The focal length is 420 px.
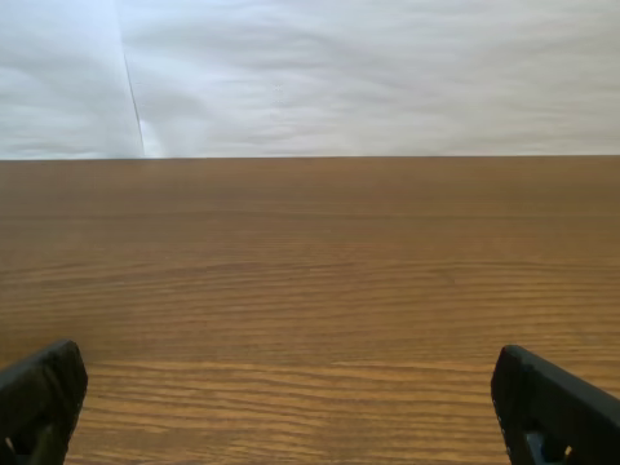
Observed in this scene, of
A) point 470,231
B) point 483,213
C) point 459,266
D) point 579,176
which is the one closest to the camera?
point 459,266

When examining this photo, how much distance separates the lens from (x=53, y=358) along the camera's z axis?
85 mm

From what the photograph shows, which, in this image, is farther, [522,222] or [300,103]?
[300,103]

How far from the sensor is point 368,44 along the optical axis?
557 millimetres

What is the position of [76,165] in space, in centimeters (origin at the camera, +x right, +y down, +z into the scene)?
(-35.0, -10.0, 61.4)

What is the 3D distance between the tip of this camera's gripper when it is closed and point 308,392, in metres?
0.209

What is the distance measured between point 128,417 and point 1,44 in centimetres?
54.7

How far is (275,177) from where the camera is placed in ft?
1.907

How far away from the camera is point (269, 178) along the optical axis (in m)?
0.581

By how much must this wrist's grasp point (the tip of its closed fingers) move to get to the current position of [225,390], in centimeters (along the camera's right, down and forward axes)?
(-5.4, 7.9, 19.2)

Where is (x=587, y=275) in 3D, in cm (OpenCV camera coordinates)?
(25.9, 4.1, 40.7)

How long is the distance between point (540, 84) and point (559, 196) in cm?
16.5

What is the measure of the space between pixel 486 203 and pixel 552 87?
0.696 feet

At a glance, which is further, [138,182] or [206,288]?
[138,182]

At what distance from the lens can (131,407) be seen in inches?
10.96

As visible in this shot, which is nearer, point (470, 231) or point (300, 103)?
point (470, 231)

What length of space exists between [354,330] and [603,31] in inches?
20.45

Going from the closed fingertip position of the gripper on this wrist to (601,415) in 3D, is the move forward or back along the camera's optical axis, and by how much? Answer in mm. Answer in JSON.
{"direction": "back", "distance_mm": 28}

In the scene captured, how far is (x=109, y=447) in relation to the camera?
0.253m

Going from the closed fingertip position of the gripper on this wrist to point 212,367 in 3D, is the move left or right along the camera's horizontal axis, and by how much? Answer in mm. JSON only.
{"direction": "left", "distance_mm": 67}

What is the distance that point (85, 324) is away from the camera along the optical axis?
0.342 m

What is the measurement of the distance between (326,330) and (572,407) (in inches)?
10.81

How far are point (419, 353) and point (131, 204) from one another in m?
0.382

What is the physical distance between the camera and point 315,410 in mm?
280

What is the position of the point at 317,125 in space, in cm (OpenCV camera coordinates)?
(0.9, -15.5, 61.8)

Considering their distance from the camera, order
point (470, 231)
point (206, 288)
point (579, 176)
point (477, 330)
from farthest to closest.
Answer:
point (579, 176) > point (470, 231) > point (206, 288) > point (477, 330)

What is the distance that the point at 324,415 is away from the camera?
27.7 centimetres
